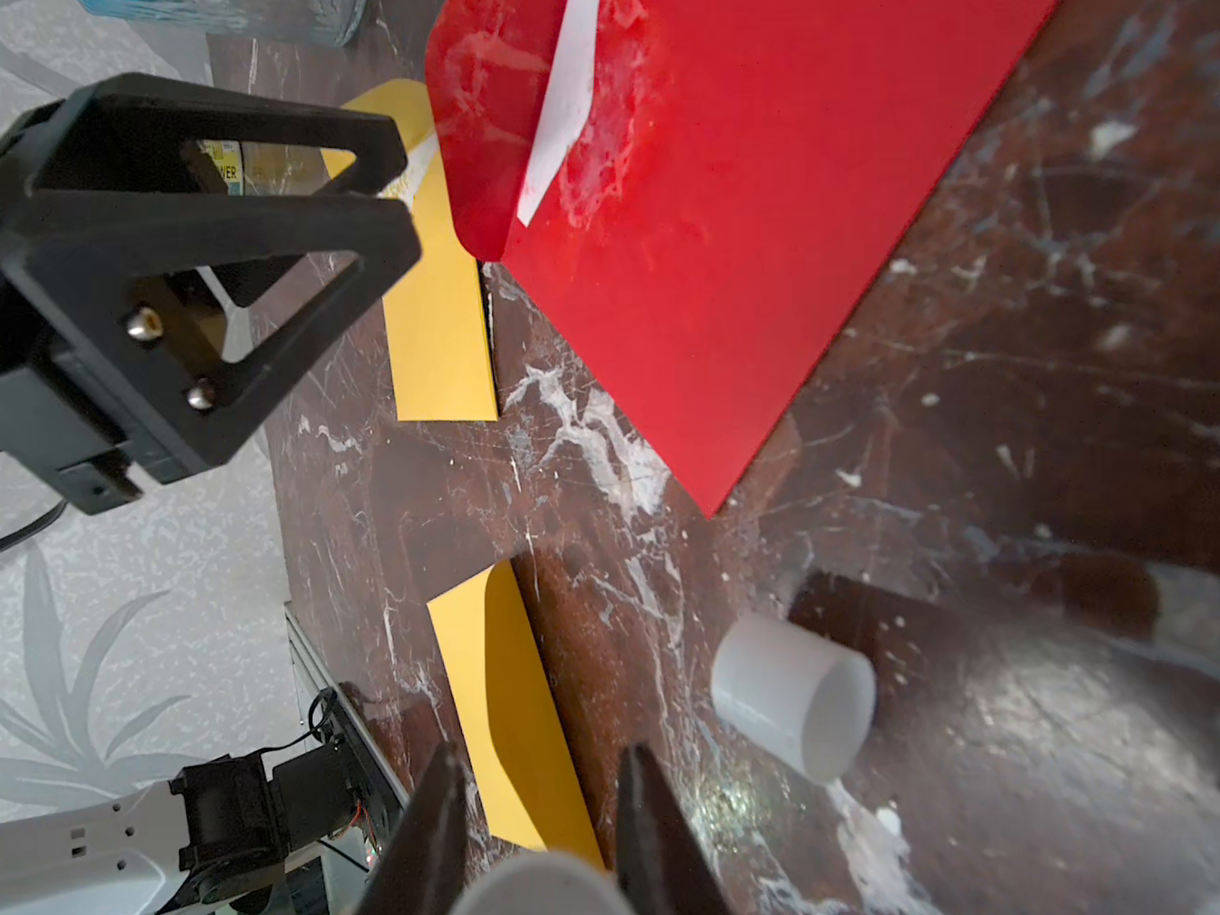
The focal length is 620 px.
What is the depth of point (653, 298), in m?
0.156
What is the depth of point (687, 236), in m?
0.144
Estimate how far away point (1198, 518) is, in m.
0.081
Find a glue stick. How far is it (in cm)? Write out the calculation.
Pixel: (541, 908)
Endpoints: (453, 905), (631, 905)
Size in pixels = 631 - 453 = 178 px
Real size: about 1.9 cm
Depth = focal length * real size / size in pixels = 620 * 1.9 / 178 = 6.6 cm
